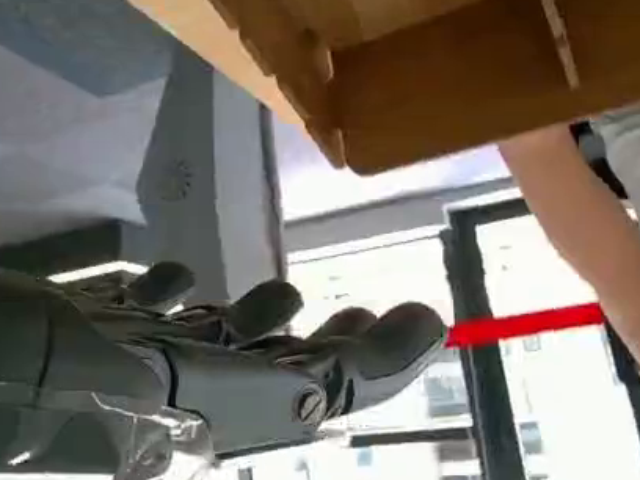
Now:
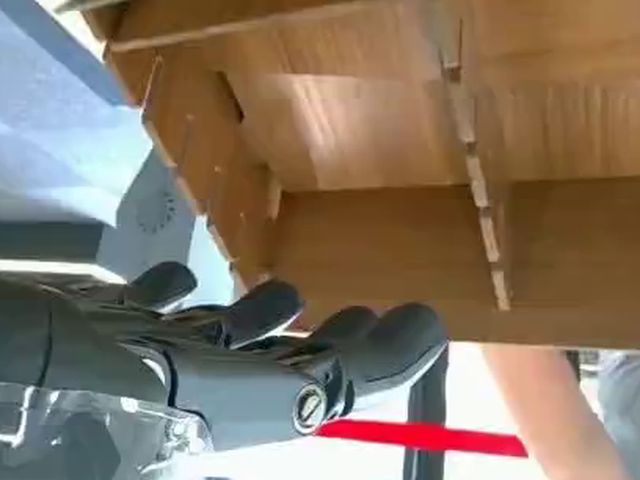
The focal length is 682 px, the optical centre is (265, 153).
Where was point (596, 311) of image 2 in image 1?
out of view
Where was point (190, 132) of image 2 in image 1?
[242, 0]
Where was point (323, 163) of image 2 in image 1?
[366, 11]
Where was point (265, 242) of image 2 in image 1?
[330, 99]
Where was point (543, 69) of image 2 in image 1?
out of view
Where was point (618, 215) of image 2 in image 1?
out of view
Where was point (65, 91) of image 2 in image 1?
[55, 95]
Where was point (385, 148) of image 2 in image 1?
out of view
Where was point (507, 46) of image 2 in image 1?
out of view
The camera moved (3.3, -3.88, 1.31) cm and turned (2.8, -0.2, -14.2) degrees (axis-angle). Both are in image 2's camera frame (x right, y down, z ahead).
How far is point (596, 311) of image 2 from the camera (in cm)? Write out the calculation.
Match in image 1: out of view, so can't triangulate
Depth by eye ≈ 22.5 cm
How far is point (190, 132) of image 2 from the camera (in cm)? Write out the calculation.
Match in image 1: (242, 0)
Lens distortion: small
Without the rotation = (242, 0) rotated by (-2.8, 0.2, 14.2) degrees = (278, 34)
Shift in y = 34 - 132 = -98 px
Pixels from centre = 34 - 153 = -119 px
Depth = (focal length * move down - pixels from centre * move ahead) / shift = (682 * (-3.88) - (-119) * 1.31) / (-98) = (-2646.16 - (-155.89)) / (-98) = -2490.27 / (-98) = 25.4 cm
